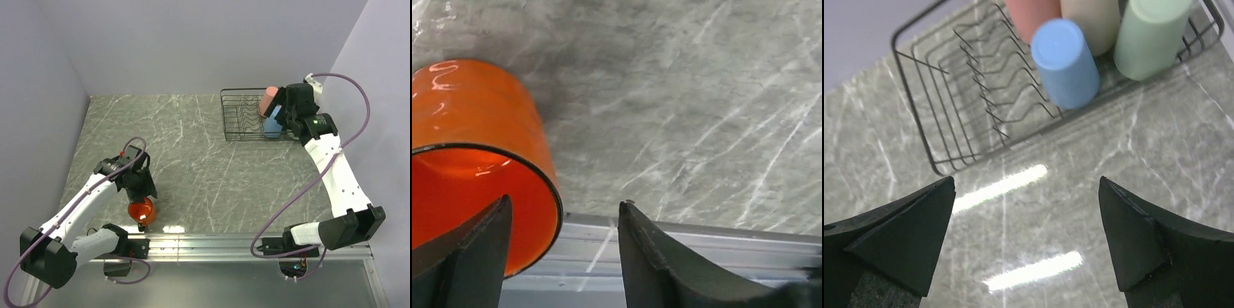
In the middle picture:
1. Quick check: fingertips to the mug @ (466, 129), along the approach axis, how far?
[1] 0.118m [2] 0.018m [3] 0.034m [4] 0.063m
2
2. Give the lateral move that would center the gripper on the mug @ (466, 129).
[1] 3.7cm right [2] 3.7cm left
2
